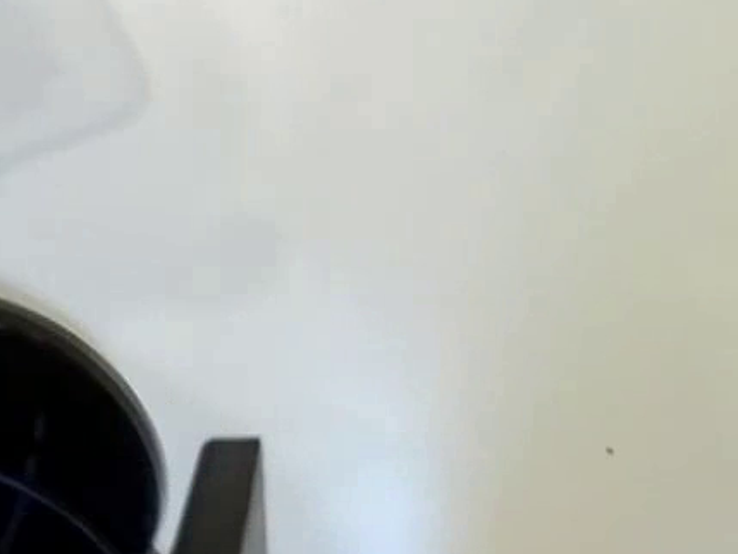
what is distance of the surface at (x=353, y=270) to the camera
Answer in a sentence.
Answer:
The depth is 0.576 m.
Guess how far the surface at (x=539, y=33) is from the lens. Answer in a sentence.
Answer:
I'd estimate 0.526 m.
Depth reading at the surface at (x=608, y=217)? Tell me briefly.
Answer:
0.566 m or so.
In this picture, how far from the camera is the surface at (x=365, y=415)? Answer in a sentence.
Answer:
The depth is 0.616 m.
What is the depth value of the surface at (x=384, y=55)? Answer in a sentence.
Answer:
It's 0.529 m away.
